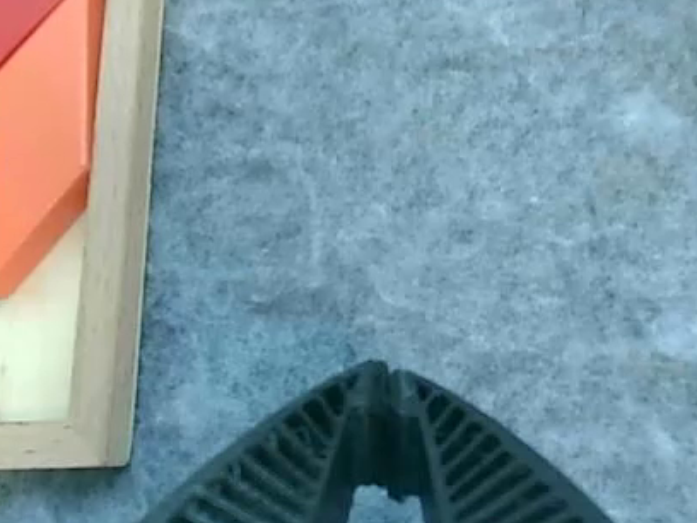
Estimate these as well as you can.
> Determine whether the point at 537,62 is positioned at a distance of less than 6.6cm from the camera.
no
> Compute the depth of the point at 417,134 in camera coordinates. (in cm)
It's about 15.9cm away.
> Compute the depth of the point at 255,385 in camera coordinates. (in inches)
Close to 6.1in.
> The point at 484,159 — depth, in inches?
6.0in, roughly.
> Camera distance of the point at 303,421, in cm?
About 11.5cm from the camera.
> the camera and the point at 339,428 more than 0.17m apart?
no
